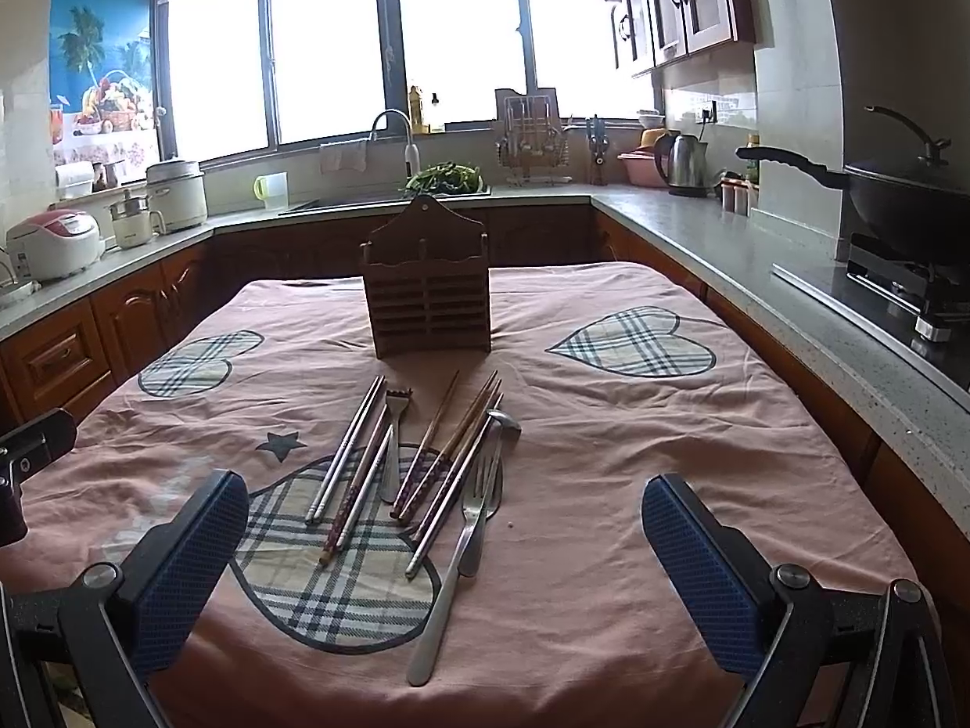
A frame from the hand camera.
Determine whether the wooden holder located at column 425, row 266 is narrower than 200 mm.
Yes
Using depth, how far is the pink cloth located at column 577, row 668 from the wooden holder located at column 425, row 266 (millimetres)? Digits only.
438
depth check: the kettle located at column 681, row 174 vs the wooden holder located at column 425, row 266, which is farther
kettle
